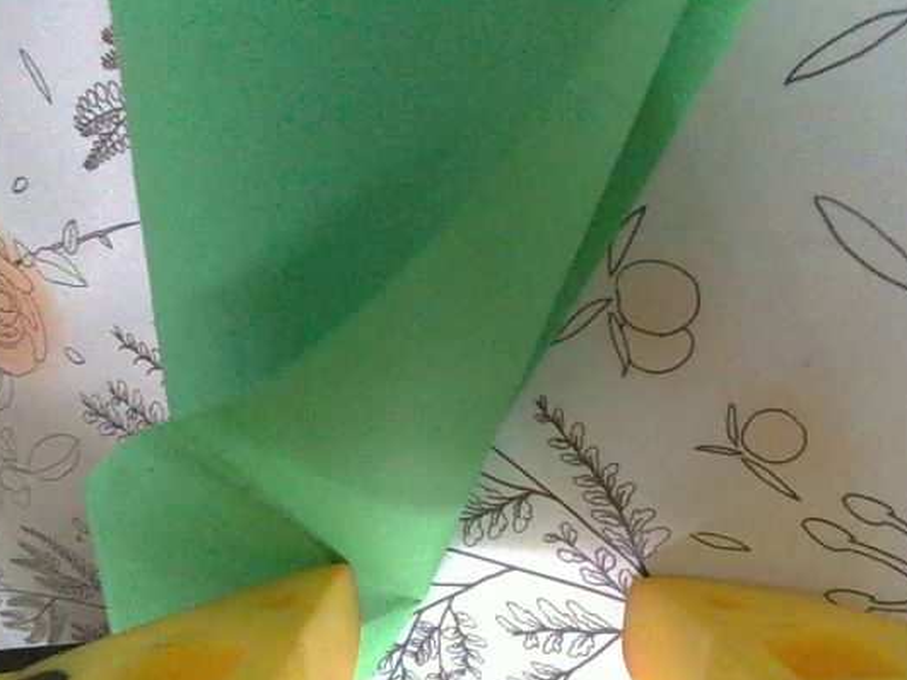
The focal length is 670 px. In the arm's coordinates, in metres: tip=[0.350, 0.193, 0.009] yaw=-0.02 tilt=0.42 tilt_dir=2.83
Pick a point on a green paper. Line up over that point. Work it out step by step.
Green paper: pixel (383, 118)
Where the gripper would land: (516, 580)
Offset right in the image ≈ -0.013 m
Offset up in the image ≈ 0.064 m
Image right, in the arm's axes = (cos(yaw), sin(yaw)) = (cos(-0.02), sin(-0.02)) = (1.000, -0.020)
Image up, in the arm's axes = (-sin(yaw), cos(yaw)) = (0.020, 1.000)
Move = offset right · image right + offset up · image up = -0.013 · (1.000, -0.020) + 0.064 · (0.020, 1.000) = (-0.012, 0.064) m
New position = tip + move = (0.350, 0.193) + (-0.012, 0.064) = (0.338, 0.257) m
Distance to move = √((-0.012)² + 0.064²) = 0.065 m
Lined up already (within 0.02 m)? 0.065 ≥ 0.02, so no
